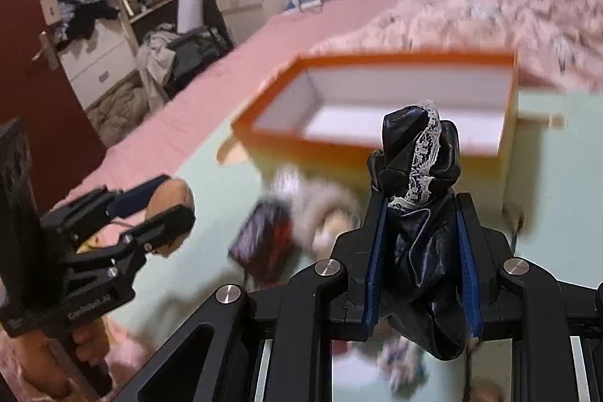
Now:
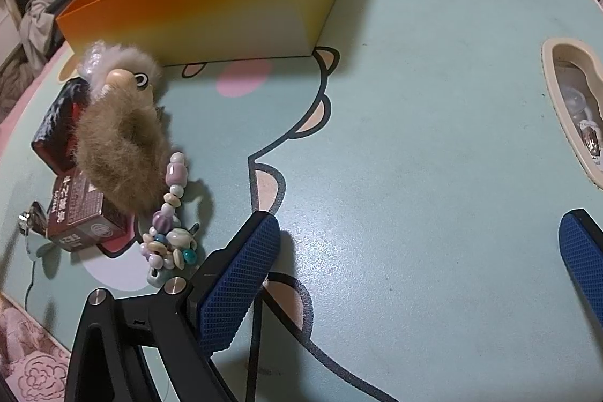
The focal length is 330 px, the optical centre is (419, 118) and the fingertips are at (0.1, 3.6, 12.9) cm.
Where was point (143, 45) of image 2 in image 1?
[340, 179]
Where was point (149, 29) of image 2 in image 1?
[347, 168]
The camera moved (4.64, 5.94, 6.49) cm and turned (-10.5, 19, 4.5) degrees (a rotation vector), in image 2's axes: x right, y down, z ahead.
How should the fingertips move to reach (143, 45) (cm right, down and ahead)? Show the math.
Same point in image 1: (340, 179)
Lens distortion: too large to triangulate
Depth by eye ≈ 16.3 cm
Right of the camera ≈ -19.0 cm
Down from the camera ≈ -5.0 cm
Offset = (right, down, depth) - fingertips = (-19.0, -5.0, 16.3) - (0.1, 3.6, 12.9) = (-19.1, -8.6, 3.4) cm
Between the fingers? no
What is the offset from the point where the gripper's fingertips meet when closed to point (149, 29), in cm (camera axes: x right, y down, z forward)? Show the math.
Same point in image 1: (347, 168)
Lens distortion: too large to triangulate
Depth by eye ≈ 15.3 cm
Right of the camera ≈ -17.3 cm
Down from the camera ≈ -5.7 cm
Offset = (right, down, depth) - fingertips = (-17.3, -5.7, 15.3) - (0.1, 3.6, 12.9) = (-17.4, -9.3, 2.4) cm
Between the fingers? no
